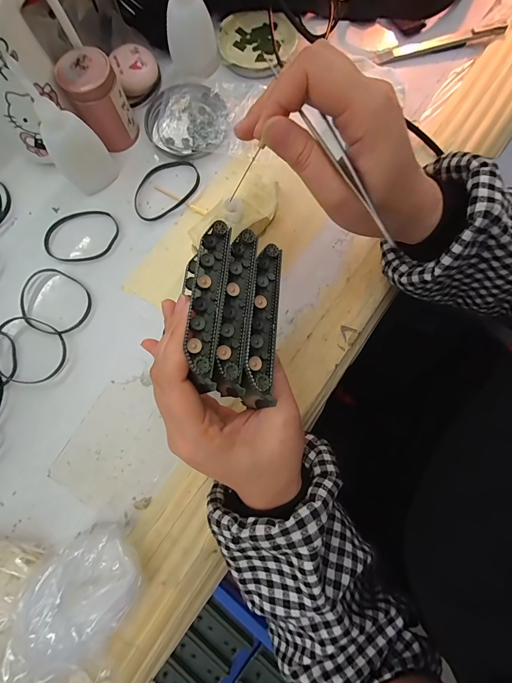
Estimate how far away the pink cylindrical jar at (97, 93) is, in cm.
29.4
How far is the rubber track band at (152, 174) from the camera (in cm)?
31.0
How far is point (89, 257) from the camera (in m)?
0.301
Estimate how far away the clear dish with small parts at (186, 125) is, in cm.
31.8
